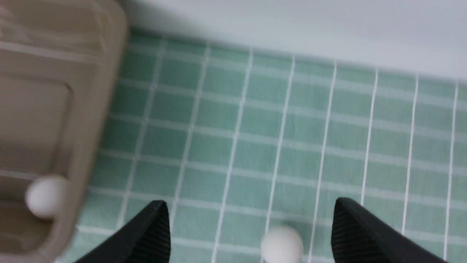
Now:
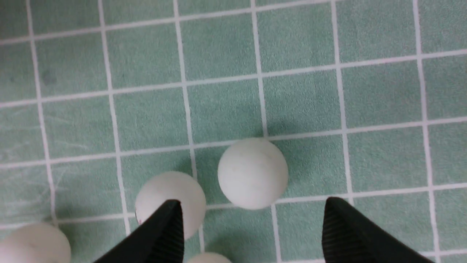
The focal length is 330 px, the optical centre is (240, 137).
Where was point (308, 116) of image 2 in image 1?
out of view
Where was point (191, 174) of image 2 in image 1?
out of view
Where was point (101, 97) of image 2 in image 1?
hidden
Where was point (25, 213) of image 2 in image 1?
out of view
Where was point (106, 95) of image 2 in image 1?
hidden
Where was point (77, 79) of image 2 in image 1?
hidden
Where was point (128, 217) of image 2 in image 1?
out of view
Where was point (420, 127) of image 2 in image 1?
out of view
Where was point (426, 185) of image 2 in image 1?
out of view
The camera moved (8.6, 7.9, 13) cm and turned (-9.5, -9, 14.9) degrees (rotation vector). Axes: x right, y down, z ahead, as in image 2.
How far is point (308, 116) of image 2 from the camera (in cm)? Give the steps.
Match in image 1: out of view, so can't triangulate
Depth: about 20.4 cm
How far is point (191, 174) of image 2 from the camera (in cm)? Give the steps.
Match in image 1: out of view, so can't triangulate
Depth: about 21.2 cm
